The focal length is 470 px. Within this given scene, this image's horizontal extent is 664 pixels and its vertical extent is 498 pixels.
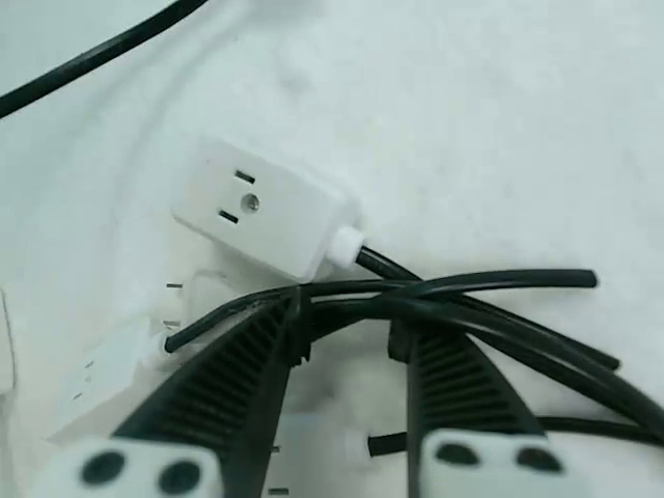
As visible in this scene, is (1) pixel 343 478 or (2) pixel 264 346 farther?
(1) pixel 343 478

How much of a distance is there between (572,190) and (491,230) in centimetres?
2.1

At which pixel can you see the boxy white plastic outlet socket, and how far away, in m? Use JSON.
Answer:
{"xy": [259, 208], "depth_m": 0.125}

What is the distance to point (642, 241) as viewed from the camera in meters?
0.107

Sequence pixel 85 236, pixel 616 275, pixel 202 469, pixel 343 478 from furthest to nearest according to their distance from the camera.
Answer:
pixel 85 236 → pixel 343 478 → pixel 616 275 → pixel 202 469

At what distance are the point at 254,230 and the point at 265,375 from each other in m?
0.041

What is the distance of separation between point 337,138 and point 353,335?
2.29 inches

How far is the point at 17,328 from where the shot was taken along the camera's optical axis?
207mm

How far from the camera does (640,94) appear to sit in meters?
0.105

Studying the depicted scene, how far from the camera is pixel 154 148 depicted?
167mm

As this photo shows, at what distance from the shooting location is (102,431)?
151 mm

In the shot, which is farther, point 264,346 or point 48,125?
point 48,125

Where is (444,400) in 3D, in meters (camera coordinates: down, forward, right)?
(0.029, 0.091, 0.020)

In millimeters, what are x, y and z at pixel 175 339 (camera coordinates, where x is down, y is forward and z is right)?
(29, 151, -54)

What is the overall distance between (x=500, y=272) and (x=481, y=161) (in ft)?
0.098

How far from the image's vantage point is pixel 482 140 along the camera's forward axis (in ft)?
0.393

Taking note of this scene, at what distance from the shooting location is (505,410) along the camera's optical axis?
0.287ft

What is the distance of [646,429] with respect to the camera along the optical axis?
0.342 feet
